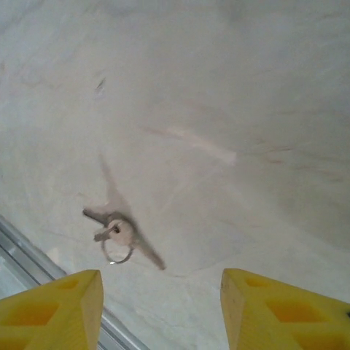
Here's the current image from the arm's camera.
* **required lateral move for the key seen at (117, 237):** left
* **gripper advance to level with the key seen at (117, 237):** 2.9 in
